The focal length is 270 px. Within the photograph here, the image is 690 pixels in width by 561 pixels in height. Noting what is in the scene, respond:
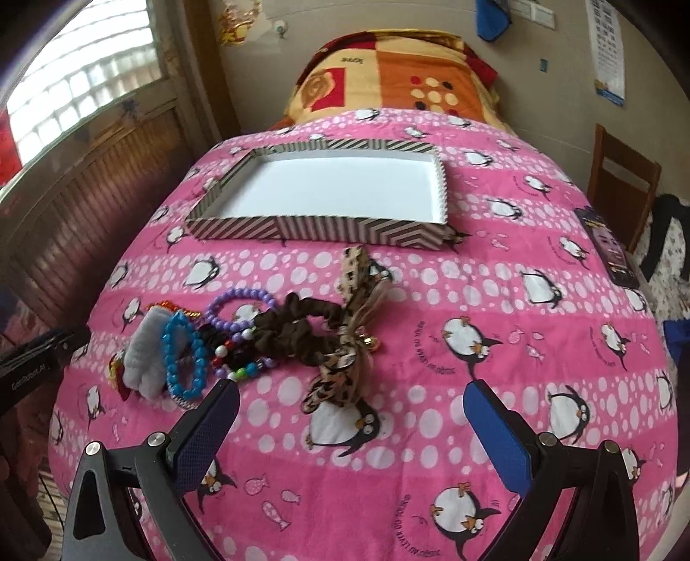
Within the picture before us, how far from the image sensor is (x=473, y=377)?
18.5 centimetres

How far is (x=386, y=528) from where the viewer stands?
0.129m

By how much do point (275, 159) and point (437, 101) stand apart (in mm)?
392

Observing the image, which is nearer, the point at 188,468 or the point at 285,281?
the point at 188,468

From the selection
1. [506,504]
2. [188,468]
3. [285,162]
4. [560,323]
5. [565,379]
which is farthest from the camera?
[285,162]

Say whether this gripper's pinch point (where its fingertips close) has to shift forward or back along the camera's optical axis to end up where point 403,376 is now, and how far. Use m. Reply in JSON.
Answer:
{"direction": "forward", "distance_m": 0.065}

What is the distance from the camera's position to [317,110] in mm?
495

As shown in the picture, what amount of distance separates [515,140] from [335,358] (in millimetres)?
602

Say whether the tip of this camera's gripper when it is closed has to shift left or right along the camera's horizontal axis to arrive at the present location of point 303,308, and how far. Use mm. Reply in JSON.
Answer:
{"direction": "left", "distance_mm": 34}

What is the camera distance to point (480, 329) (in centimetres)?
20.9

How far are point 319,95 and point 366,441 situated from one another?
0.683 meters

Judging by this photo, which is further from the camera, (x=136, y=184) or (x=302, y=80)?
(x=302, y=80)

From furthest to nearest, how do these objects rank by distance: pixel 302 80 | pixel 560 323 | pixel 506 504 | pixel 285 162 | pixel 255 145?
pixel 302 80 > pixel 255 145 > pixel 285 162 > pixel 560 323 > pixel 506 504

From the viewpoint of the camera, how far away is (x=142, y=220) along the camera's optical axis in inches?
19.44

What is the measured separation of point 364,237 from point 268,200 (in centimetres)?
17.9

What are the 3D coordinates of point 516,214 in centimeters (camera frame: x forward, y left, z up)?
(29.7, -23.3, 12.6)

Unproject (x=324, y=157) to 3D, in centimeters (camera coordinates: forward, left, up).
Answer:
(41.7, 3.9, 26.2)

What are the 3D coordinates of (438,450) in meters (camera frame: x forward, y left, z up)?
(0.158, -0.063, -0.100)

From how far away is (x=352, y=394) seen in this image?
0.177 m

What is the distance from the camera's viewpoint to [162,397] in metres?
0.197

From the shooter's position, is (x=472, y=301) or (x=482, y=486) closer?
(x=482, y=486)

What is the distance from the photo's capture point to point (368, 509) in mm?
138

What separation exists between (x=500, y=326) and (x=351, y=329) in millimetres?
133

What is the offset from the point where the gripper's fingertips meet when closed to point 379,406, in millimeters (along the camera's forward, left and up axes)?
(53, -22, -36)

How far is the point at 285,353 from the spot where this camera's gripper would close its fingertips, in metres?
0.085

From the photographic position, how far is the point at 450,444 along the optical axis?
15.9 cm

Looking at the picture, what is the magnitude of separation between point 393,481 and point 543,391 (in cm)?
14.0
